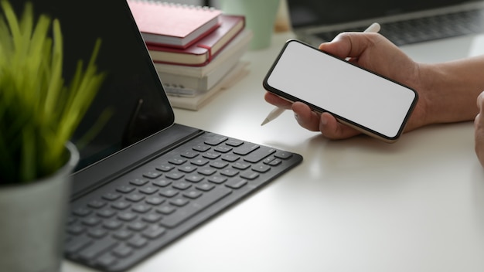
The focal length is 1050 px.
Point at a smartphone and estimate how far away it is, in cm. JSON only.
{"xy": [342, 90], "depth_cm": 105.8}
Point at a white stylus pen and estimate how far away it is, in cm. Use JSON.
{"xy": [281, 110], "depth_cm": 109.4}
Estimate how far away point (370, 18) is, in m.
1.443
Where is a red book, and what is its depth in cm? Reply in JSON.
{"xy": [200, 45], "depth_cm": 116.7}
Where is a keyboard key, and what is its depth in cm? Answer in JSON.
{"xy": [195, 207], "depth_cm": 92.0}
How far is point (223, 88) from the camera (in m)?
1.220
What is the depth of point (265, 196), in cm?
95.5
